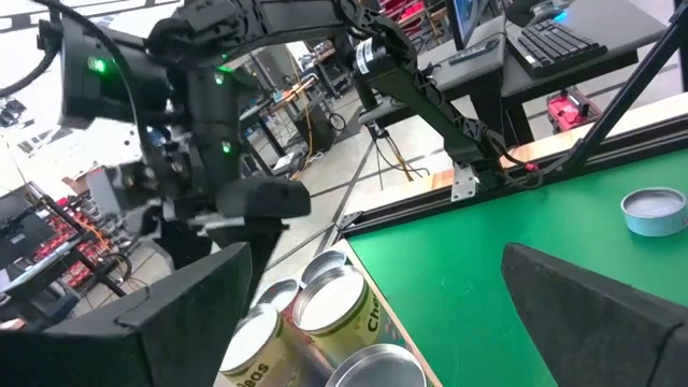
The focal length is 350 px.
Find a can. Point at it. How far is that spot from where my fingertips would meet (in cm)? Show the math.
Where the fingertips would meet: pixel (379, 257), depth ≈ 11.0 cm
Can: pixel (340, 315), depth ≈ 25.8 cm
Ahead = object depth - fingertip depth = 25.8 - 11.0 = 14.8 cm
Right of the fingertips ≈ -1.5 cm
Down from the fingertips ≈ 6.9 cm
Total distance = √(ahead² + right² + down²) = √(14.8² + (-1.5)² + 6.9²) = 16.4 cm
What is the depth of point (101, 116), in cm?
25.5
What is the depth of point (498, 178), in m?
0.682
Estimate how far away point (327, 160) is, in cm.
443.2
